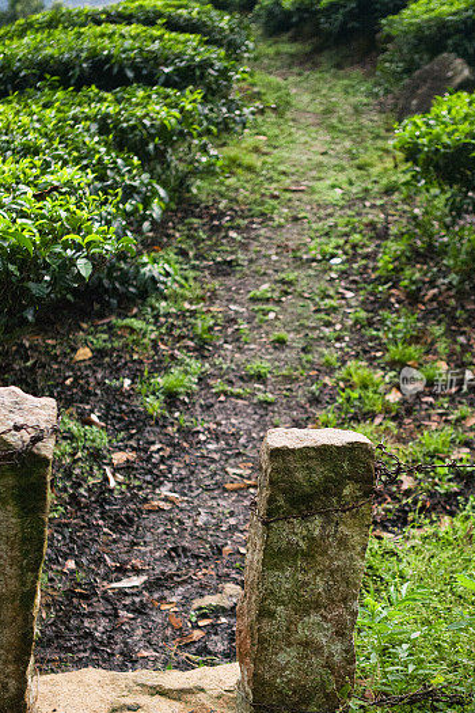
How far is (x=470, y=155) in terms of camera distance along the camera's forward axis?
15.8 ft

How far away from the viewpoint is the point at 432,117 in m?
5.77

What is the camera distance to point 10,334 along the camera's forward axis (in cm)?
371

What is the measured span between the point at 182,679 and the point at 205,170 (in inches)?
251

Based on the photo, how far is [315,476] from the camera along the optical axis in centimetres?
154

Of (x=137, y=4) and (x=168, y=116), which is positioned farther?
(x=137, y=4)

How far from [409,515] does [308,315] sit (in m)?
2.40

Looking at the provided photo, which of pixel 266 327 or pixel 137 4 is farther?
pixel 137 4

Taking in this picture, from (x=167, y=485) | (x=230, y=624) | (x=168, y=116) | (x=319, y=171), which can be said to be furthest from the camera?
(x=319, y=171)

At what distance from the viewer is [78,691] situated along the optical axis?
215 centimetres

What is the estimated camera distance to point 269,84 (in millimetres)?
11338

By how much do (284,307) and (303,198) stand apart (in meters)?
2.24

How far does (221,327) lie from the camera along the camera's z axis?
5274mm

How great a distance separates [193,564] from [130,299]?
2.51 metres

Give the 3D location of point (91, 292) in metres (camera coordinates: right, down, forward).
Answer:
(-1.06, -0.46, 4.86)

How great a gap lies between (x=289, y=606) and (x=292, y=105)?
9942mm

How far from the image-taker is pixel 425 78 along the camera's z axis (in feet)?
29.0

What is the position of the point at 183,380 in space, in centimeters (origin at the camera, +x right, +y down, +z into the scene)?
(-36, 17, 447)

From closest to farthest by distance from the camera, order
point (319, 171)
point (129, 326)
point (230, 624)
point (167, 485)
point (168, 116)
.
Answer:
point (230, 624), point (167, 485), point (129, 326), point (168, 116), point (319, 171)

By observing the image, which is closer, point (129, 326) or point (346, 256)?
point (129, 326)

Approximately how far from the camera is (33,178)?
13.7ft

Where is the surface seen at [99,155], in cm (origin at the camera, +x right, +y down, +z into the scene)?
(-102, -149, 496)

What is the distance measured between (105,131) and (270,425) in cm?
299
